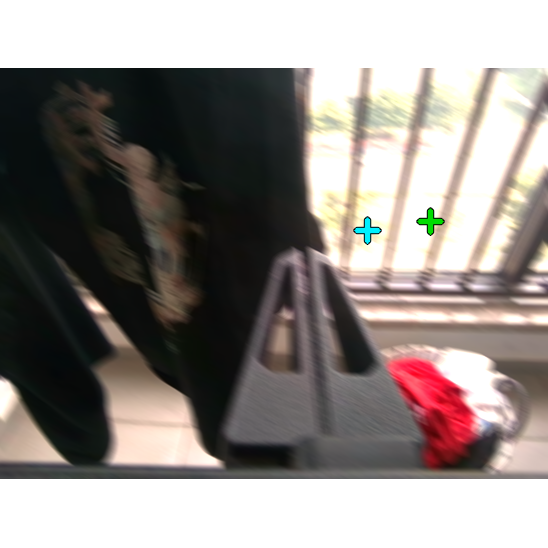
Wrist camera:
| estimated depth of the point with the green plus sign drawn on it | 1042 mm. |
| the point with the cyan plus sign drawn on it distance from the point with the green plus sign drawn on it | 170 mm. |
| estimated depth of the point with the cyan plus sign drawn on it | 1078 mm. |
